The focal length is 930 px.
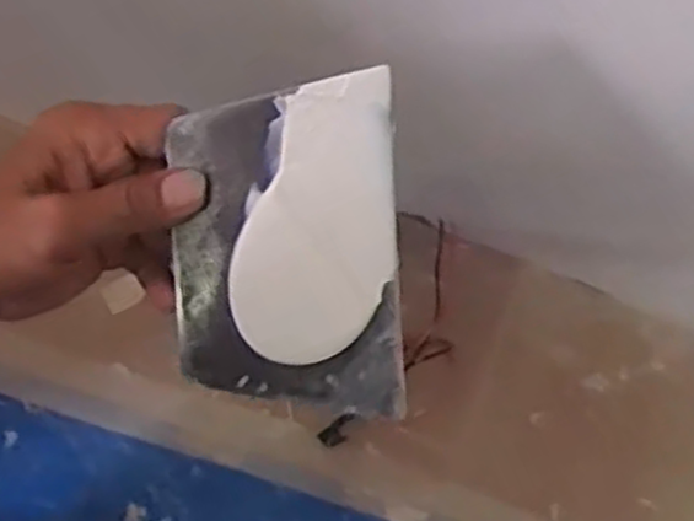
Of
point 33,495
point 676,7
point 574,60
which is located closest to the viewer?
point 676,7

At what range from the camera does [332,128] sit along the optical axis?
1.269ft

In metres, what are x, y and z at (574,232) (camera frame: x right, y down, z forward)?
(0.151, -0.018, 0.615)

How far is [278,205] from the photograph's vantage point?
0.397 m

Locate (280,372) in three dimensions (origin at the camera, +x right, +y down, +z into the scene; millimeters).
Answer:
(-29, 49, 405)

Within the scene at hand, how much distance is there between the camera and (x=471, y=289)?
78.5cm

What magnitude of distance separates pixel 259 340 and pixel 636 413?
472mm

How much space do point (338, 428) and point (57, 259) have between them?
1.373 ft

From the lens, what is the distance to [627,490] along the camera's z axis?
747 mm

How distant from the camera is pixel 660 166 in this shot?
0.478 m

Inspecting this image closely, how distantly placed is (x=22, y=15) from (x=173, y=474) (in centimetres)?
40.6

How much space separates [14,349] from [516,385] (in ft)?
1.388

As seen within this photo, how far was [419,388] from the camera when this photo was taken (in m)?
0.766

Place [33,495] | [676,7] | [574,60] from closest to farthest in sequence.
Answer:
[676,7] < [574,60] < [33,495]

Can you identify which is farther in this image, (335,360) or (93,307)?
(93,307)

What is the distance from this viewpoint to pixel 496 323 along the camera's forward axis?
0.785m

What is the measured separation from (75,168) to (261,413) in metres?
0.418

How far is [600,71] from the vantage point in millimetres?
432

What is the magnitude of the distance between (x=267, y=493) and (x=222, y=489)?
3.5cm

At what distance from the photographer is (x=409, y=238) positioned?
815 mm

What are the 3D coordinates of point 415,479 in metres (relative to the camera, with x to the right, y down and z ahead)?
(0.055, 0.176, 0.745)

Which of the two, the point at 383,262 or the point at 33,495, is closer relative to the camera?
the point at 383,262

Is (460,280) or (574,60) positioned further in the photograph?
(460,280)
